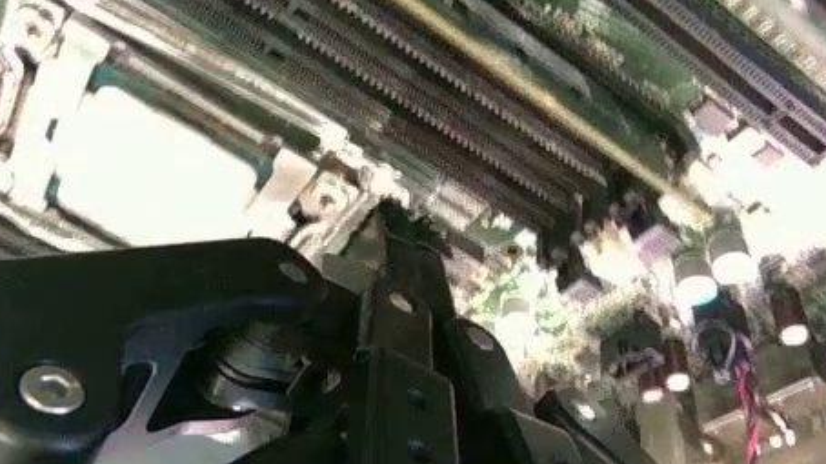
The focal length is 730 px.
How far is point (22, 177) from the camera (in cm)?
17.3
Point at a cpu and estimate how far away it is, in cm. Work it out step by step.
Location: (151, 162)
Edges: (69, 138), (241, 224)
Apparent size = √((241 − 69)² + (224 − 138)²) = 192 px
Actual size ≈ 4.3 cm
Depth = focal length × actual size / apparent size = 730 × 4.3 / 192 = 16.3 cm
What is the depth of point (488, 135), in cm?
14.7
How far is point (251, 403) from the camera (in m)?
0.114
